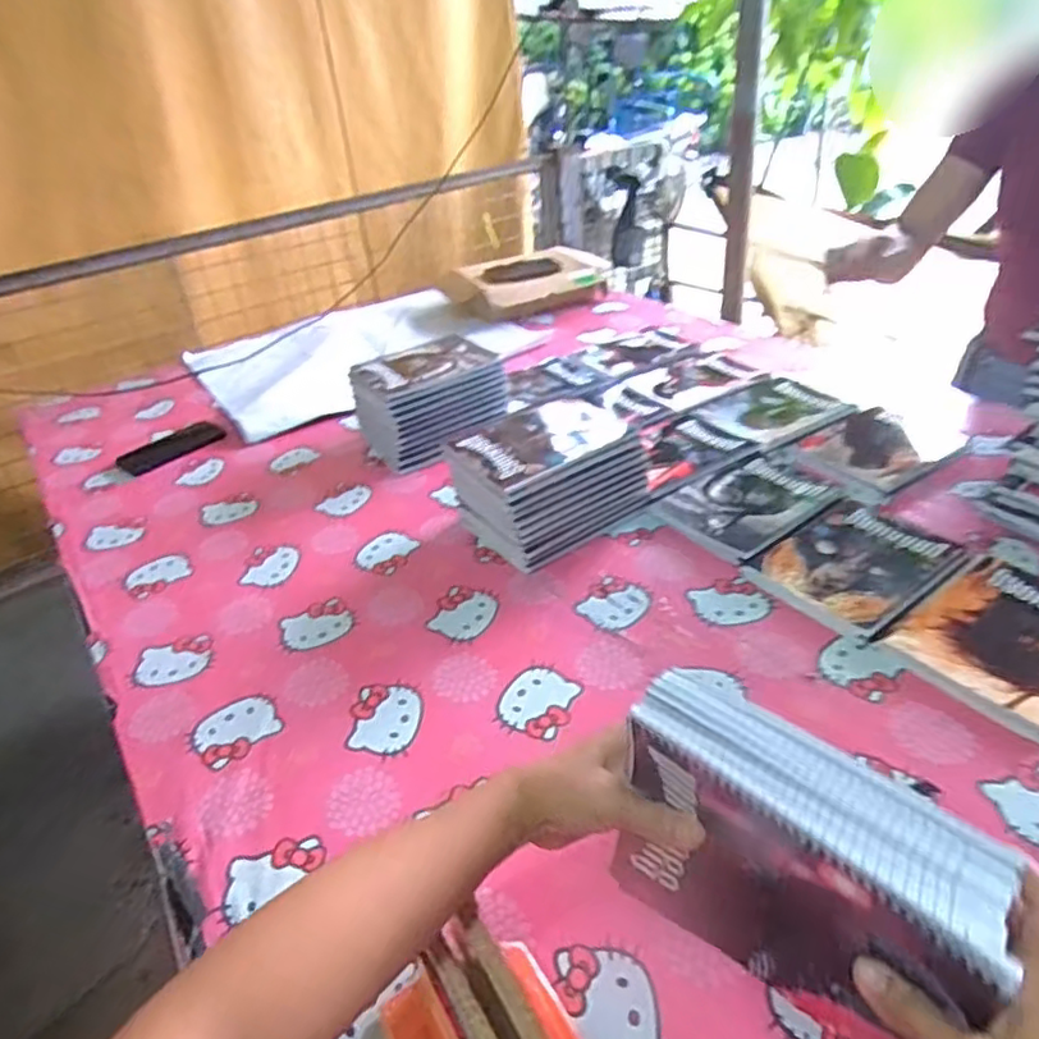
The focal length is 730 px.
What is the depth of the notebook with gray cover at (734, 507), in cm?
92.0
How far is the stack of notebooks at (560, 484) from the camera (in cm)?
92.1
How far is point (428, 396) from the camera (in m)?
1.087
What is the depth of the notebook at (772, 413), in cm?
111.6
